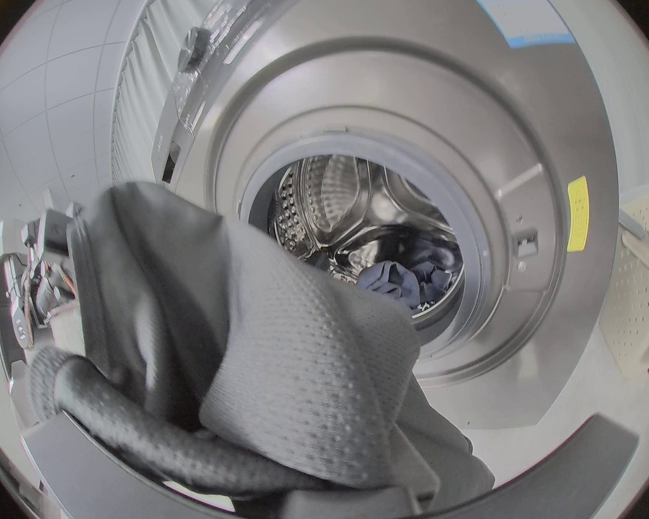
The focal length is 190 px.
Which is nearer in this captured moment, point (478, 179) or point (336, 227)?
point (478, 179)

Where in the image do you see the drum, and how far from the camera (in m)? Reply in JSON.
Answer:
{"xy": [355, 215], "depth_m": 0.483}

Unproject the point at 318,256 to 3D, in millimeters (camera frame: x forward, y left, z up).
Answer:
(572, 18, 8)

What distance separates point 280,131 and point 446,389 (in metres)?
0.412

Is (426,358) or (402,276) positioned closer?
(426,358)

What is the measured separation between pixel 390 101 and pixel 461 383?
34.8 cm

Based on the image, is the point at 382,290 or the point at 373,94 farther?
the point at 382,290

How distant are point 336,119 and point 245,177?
0.436 ft

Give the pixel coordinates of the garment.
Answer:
(296,349)

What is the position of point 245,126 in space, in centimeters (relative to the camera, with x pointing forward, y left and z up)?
(17.6, 8.5, 14.5)

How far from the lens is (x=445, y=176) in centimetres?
11.9

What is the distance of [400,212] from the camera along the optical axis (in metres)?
0.415

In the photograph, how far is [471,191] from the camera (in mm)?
116

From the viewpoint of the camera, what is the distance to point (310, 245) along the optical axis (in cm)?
60.5

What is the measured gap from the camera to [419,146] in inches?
4.71

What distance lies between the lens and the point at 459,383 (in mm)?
215

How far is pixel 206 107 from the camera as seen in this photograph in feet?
0.547

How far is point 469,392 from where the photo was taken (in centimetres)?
21.4

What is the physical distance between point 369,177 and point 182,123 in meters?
0.366
